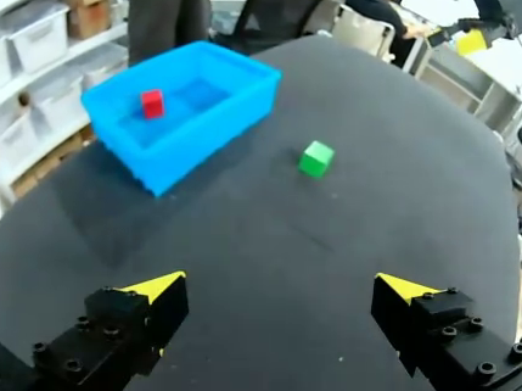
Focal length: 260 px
Input: Can the hand, opened 6 centimetres, get around the green cube at (316, 158)?
Output: yes
Input: How far away from the viewer does the green cube at (316, 158) sit? Roughly is fine.
Output: about 30 centimetres
Input: Which lies at the greater depth: the red cube at (153, 104) or the box?
Output: the red cube
